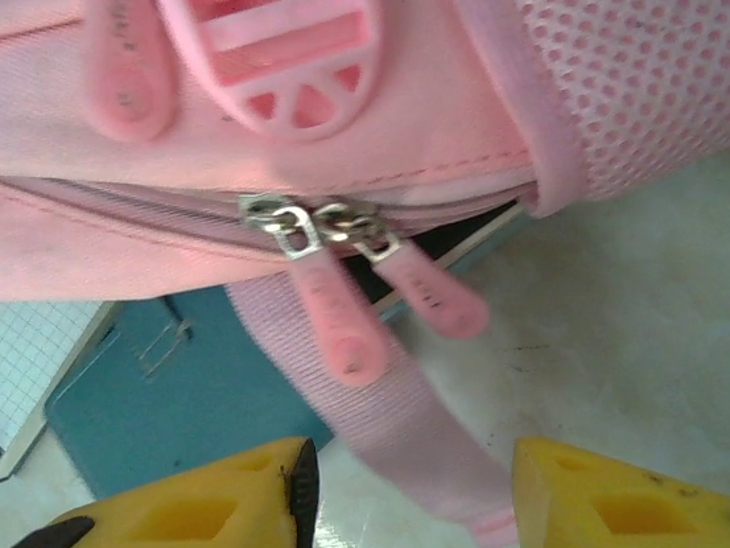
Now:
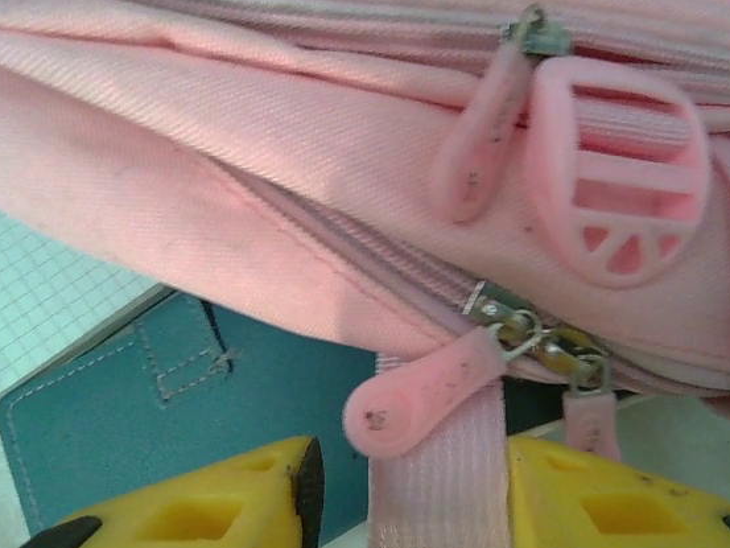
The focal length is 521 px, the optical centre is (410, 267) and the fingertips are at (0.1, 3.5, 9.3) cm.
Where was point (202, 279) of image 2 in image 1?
[46, 285]
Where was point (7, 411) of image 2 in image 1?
[51, 415]
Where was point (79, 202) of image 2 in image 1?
out of view
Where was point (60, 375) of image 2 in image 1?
[75, 377]
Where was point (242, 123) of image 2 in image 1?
out of view
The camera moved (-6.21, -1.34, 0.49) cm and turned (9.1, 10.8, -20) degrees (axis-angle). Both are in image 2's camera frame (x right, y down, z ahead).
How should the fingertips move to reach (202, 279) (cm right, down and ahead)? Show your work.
In image 1: (46, 285)
Lens distortion: small
With the camera's turn undone = (46, 285) rotated by (-9.1, -10.8, 20) degrees = (-118, 210)
Disparity in x = -118 - 202 = -320 px
Pixels from centre = -118 - 410 = -528 px
Depth = (focal length · move right - pixels from centre · move ahead) / disparity = (521 · (-6.21) - (-528) · 0.49) / (-320) = (-3235.41 - (-258.72)) / (-320) = -2976.69 / (-320) = 9.3 cm
Right of the camera = (x - centre x) · depth / focal length = (202 - 410) · 9.3 / 521 = -3.7 cm
Down from the camera = (y - centre y) · depth / focal length = (279 - 267) · 9.3 / 521 = 0.2 cm
From the fingertips = (right, down, depth) - fingertips = (-3.7, 0.2, 9.3) - (0.1, 3.5, 9.3) = (-3.8, -3.3, 0.0) cm
Between the fingers? no
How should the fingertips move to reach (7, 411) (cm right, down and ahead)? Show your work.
In image 1: (51, 415)
Lens distortion: small
With the camera's turn undone = (51, 415) rotated by (-9.1, -10.8, 20) degrees = (-193, 358)
Disparity in x = -193 - 7 = -200 px
Pixels from centre = -193 - 410 = -603 px
Depth = (focal length · move right - pixels from centre · move ahead) / disparity = (521 · (-6.21) - (-603) · 0.49) / (-200) = (-3235.41 - (-295.47)) / (-200) = -2939.94 / (-200) = 14.7 cm
Right of the camera ≈ -11.6 cm
Down from the camera ≈ 4.1 cm
From the fingertips = (right, down, depth) - fingertips = (-11.6, 4.1, 14.7) - (0.1, 3.5, 9.3) = (-11.7, 0.6, 5.4) cm
Between the fingers? no
